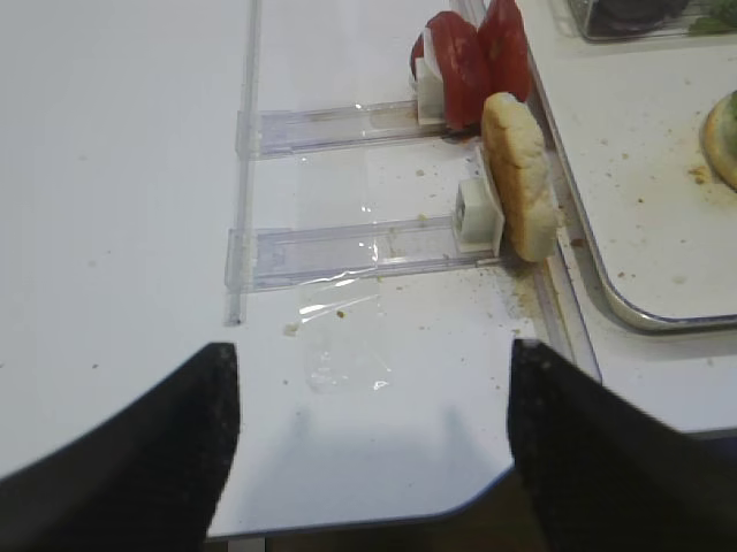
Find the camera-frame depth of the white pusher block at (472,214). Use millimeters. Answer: 291
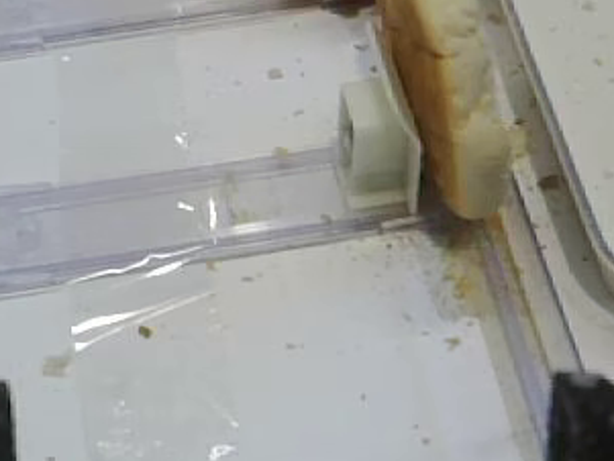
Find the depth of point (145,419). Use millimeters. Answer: 288
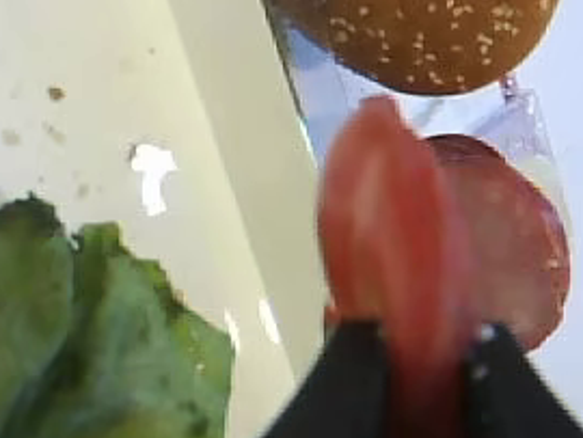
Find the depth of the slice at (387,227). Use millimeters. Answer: 114
